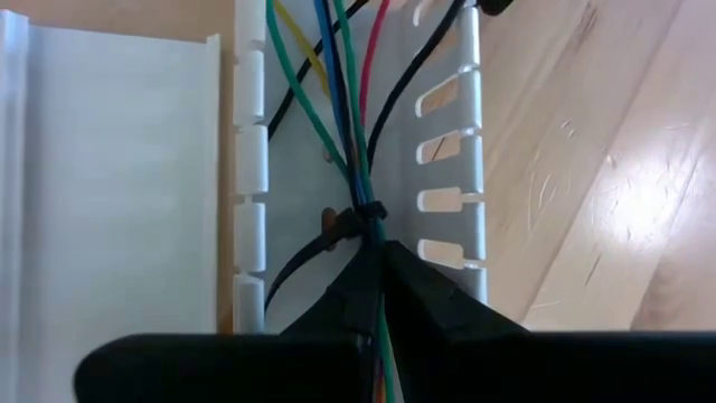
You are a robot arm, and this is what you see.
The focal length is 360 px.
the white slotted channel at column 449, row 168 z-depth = 9.6 centimetres.
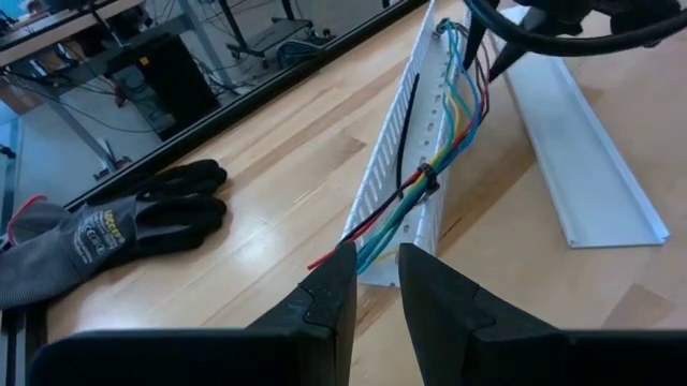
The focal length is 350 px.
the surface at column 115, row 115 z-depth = 282.3 centimetres.
